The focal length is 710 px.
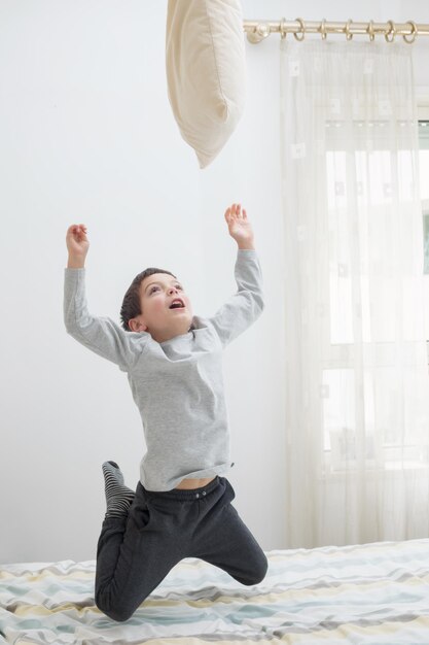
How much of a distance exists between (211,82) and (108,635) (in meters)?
1.18

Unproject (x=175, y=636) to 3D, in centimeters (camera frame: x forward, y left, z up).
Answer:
(155, 8, -68)

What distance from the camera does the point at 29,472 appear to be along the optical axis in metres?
2.57

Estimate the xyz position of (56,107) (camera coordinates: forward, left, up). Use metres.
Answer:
(2.60, 0.58, 0.78)

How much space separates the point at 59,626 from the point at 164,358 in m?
0.66

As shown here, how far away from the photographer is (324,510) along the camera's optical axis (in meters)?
2.65

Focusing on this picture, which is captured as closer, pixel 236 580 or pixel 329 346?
pixel 236 580

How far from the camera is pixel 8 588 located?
1.85 metres

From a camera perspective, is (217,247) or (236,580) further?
(217,247)

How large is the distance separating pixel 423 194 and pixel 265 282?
0.79 metres

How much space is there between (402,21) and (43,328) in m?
1.82

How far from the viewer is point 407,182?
2689 millimetres

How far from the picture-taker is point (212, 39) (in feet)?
4.36

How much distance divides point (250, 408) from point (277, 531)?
0.48 meters

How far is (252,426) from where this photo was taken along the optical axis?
2705mm

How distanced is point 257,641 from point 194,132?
1078 millimetres

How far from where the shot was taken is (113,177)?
263 centimetres

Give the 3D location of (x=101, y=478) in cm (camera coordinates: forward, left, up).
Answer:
(261, 41, -57)

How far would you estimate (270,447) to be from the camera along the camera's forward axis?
8.89 ft

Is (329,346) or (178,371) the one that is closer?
(178,371)

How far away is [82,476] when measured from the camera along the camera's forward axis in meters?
2.60
